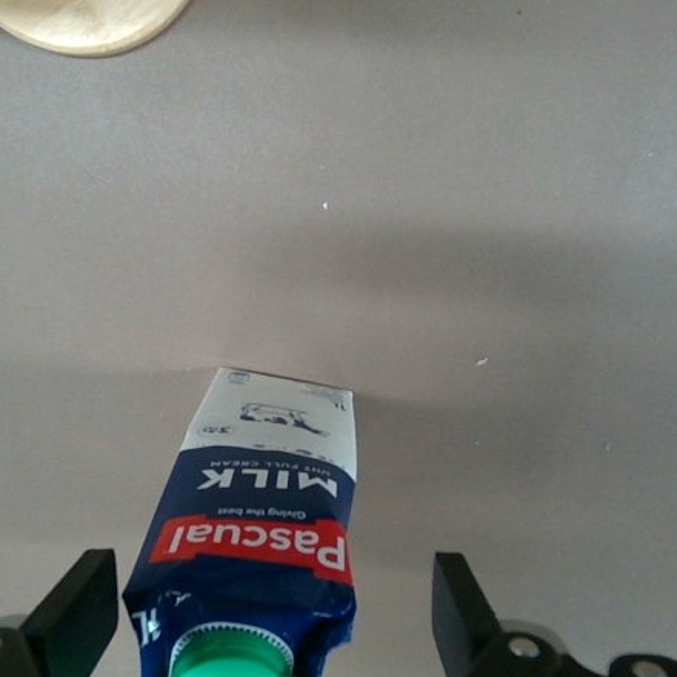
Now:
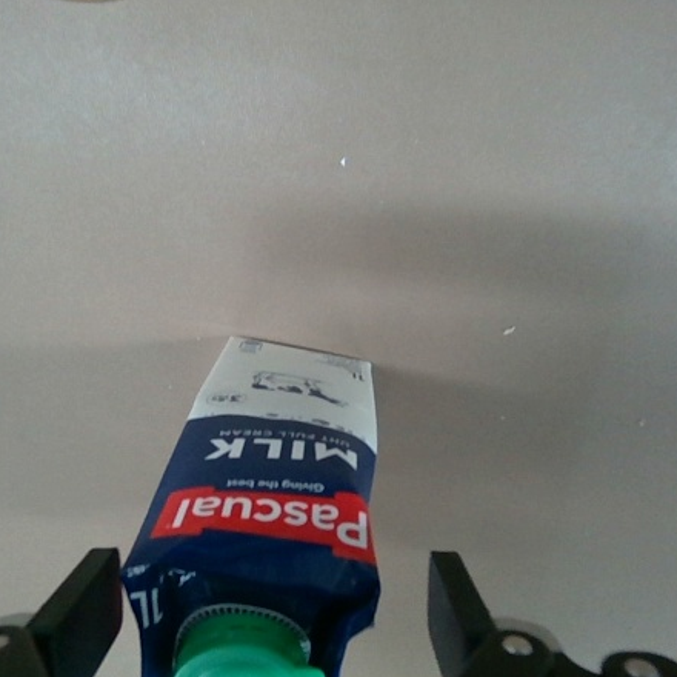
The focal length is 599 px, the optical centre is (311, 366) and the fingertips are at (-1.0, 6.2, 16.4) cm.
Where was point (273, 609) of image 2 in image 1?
[260, 626]
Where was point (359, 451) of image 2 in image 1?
[339, 480]
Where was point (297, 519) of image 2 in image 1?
[281, 544]
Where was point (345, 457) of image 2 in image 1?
[326, 486]
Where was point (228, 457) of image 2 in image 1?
[218, 487]
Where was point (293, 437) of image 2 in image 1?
[278, 467]
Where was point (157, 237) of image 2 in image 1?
[150, 275]
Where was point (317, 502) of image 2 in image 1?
[300, 528]
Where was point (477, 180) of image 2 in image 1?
[452, 219]
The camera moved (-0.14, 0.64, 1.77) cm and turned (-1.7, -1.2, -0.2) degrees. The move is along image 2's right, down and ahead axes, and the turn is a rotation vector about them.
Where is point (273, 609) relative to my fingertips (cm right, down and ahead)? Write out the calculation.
In image 1: (260, 626)
Lens distortion: small
With the camera's turn undone = (260, 626) rotated by (1.7, 1.2, 0.2) degrees = (272, 605)
Shift in y = 605 − 609 = -4 px, too small to triangulate
Depth by eye ≈ 13.5 cm
Right of the camera = (x − centre x) × depth ÷ focal length = (273 − 311) × 13.5 ÷ 599 = -0.9 cm
Down from the camera = (y − centre y) × depth ÷ focal length = (609 − 366) × 13.5 ÷ 599 = 5.5 cm
From the fingertips = (right, down, depth) − fingertips = (-0.9, 5.5, 13.5) − (-1.0, 6.2, 16.4) = (0.1, -0.7, -2.9) cm
Between the fingers? maybe
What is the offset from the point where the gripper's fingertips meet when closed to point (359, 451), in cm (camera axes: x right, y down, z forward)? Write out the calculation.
In image 1: (339, 480)
Lens distortion: small
With the camera's turn undone = (339, 480) rotated by (1.7, 1.2, 0.2) degrees = (351, 462)
Shift in y = 462 − 451 = 11 px
Pixels from centre = 462 − 366 = 96 px
Depth = (focal length × move down − pixels from centre × move ahead) ÷ shift = (599 × 0.64 − 96 × 1.77) ÷ 11 = (383.36 − 169.92) ÷ 11 = 213.44 ÷ 11 = 19.4 cm
Right of the camera = (x − centre x) × depth ÷ focal length = (359 − 311) × 19.4 ÷ 599 = 1.6 cm
Down from the camera = (y − centre y) × depth ÷ focal length = (451 − 366) × 19.4 ÷ 599 = 2.8 cm
From the fingertips = (right, down, depth) − fingertips = (1.6, 2.8, 19.4) − (-1.0, 6.2, 16.4) = (2.6, -3.4, 3.0) cm
Between the fingers? no
